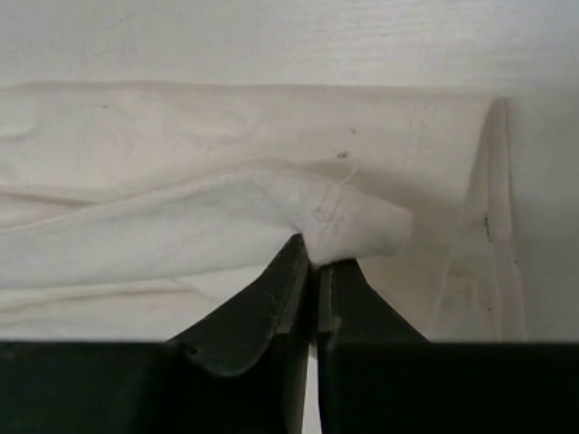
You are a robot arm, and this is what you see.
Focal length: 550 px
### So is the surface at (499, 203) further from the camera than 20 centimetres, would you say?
Nope.

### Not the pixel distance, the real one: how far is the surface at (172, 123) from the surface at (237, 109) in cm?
The vector from the surface at (172, 123) to the surface at (237, 109) has a length of 3 centimetres.

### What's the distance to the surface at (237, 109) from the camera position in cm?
The surface at (237, 109) appears at a camera distance of 20 centimetres.

